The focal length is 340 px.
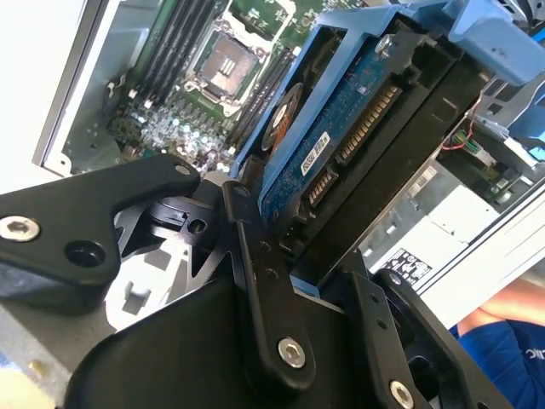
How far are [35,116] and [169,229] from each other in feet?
0.916

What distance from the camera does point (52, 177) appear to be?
1.072 ft

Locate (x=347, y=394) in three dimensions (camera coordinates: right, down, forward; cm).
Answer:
(1.6, 4.1, 7.2)

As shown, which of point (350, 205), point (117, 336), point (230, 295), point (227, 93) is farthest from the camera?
point (227, 93)

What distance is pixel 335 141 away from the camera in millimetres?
103

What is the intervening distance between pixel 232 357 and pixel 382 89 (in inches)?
3.06

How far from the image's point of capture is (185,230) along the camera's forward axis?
0.108m

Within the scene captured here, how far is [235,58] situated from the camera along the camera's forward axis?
16.18 inches

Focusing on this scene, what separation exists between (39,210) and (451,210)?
1.175ft

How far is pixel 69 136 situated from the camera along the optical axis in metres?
0.318

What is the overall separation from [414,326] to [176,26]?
409 mm

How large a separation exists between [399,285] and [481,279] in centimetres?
33.3

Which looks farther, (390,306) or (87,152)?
(87,152)

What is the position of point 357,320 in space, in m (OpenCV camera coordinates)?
(0.023, 0.031, 0.089)

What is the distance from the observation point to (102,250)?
2.75 inches

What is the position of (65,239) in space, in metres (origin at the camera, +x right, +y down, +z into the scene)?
(-0.041, 0.007, 0.067)

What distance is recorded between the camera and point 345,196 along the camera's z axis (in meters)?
0.102

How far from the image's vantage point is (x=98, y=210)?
0.256 feet

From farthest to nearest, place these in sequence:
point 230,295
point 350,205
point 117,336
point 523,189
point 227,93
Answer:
point 227,93, point 523,189, point 350,205, point 230,295, point 117,336

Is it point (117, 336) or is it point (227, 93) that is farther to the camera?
point (227, 93)

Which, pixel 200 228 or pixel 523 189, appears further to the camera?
pixel 523 189

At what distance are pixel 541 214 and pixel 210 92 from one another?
0.499m

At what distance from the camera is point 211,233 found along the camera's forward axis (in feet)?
0.368
